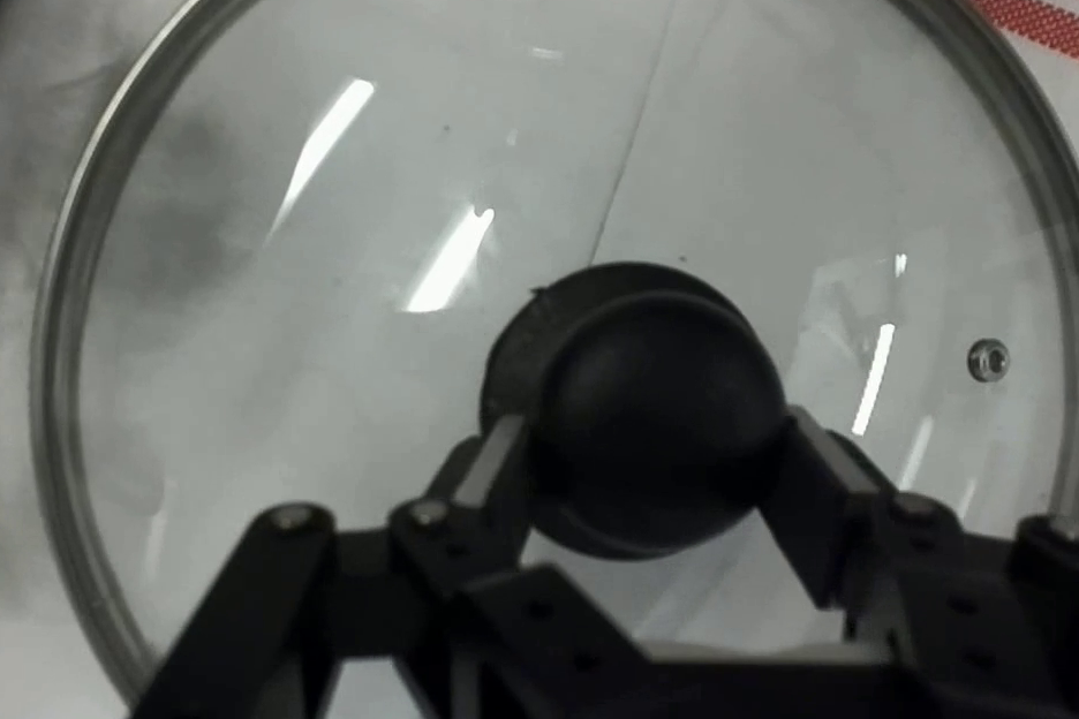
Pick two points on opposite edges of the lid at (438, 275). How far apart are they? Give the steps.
True size ≈ 24.5 cm
Edges: (35, 349), (1072, 160)
Size in pixels = √((1072 - 35)² + (349 - 160)²) = 1054 px
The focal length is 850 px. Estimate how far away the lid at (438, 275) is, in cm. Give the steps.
Depth = focal length × true size / size in pixels = 850 × 24.5 / 1054 = 19.8 cm
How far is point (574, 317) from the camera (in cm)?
15.9
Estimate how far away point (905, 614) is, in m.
0.091
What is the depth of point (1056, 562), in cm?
11.2
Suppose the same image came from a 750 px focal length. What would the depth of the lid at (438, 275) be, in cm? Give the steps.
Depth = focal length × true size / size in pixels = 750 × 24.5 / 1054 = 17.4 cm
